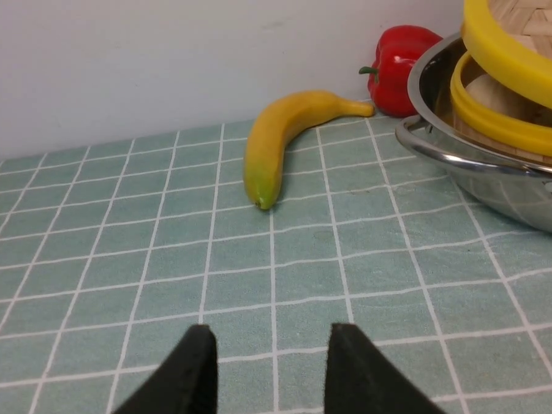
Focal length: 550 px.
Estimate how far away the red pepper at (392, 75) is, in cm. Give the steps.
Physical size ~ 7.8 cm
Edge pixels: (381, 110), (410, 25)
Size in pixels = sqrt((410 - 381)**2 + (110 - 25)**2) = 90 px
Distance = focal length * physical size / size in pixels = 550 * 7.8 / 90 = 47.7 cm
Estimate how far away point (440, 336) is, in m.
0.31
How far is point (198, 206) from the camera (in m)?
0.44
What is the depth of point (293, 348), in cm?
31.5
